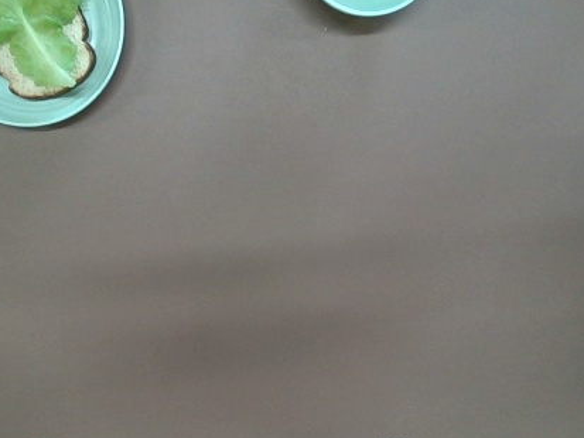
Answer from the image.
Give me the range from the camera to pixel 448,202.
(A) 23 inches (B) 13 inches
A
Tell me if pixel 212,194 is nearer to the camera than 50 inches.
(A) Yes (B) No
A
Now find how far pixel 522,383 is from pixel 228,349.
(A) 119 inches (B) 13 inches (C) 28 inches (D) 57 inches
B
Find out if pixel 228,349 is farther than 30 inches from the camera
(A) Yes (B) No
B
Pixel 330,264 is how far from the camera?
(A) 23 inches (B) 12 inches
A
Please report the distance between the lens and pixel 467,387.
(A) 6 inches (B) 25 inches (C) 12 inches
B
What's the range from the camera to pixel 106,50?
(A) 21 inches (B) 12 inches
A
what depth is pixel 522,383 at
(A) 16 inches (B) 39 inches (C) 25 inches (D) 10 inches
C
